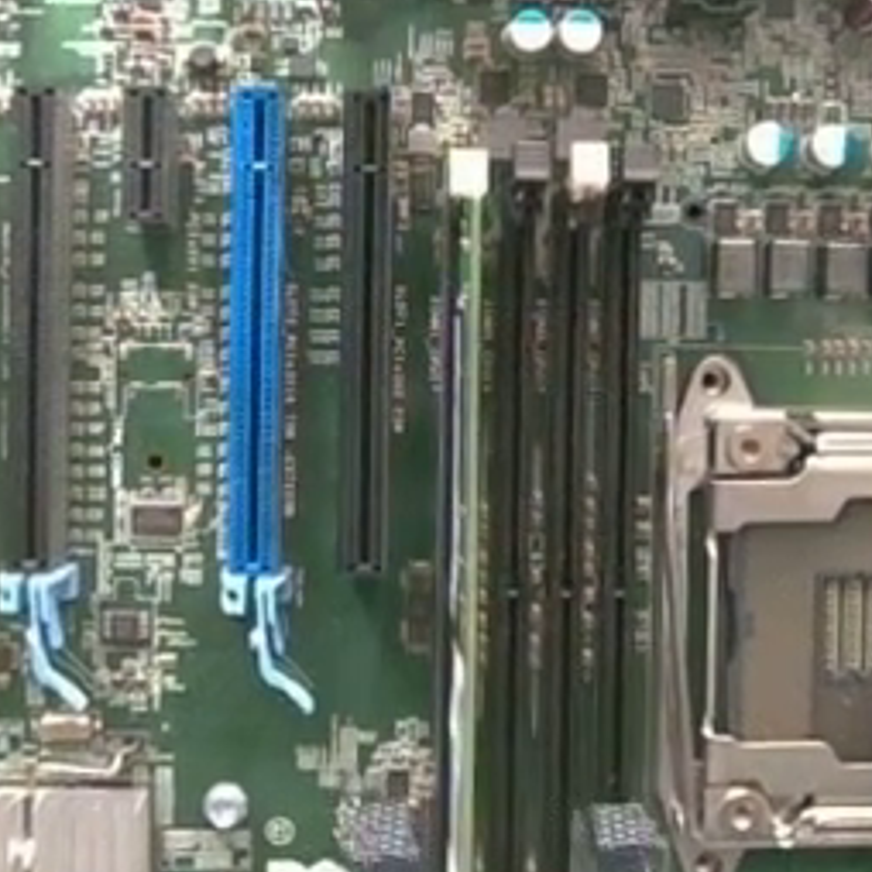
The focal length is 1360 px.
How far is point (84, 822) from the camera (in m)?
0.254
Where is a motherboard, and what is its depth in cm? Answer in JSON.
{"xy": [324, 379], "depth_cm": 26.3}
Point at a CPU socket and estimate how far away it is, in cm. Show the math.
Location: (859, 654)
Opposite edges: (858, 413), (858, 846)
Apparent size = 846 - 413 = 433 px
Actual size ≈ 8.4 cm
Distance = focal length * actual size / apparent size = 1360 * 8.4 / 433 = 26.4 cm
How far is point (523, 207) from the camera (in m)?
0.254
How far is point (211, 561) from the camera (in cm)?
26.2
